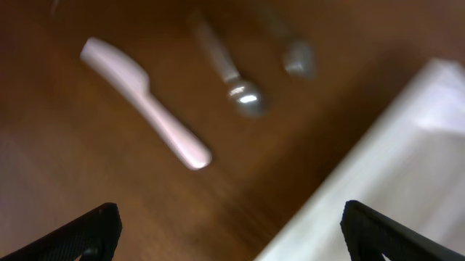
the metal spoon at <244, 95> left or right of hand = right
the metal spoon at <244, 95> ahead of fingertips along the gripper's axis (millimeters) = 176
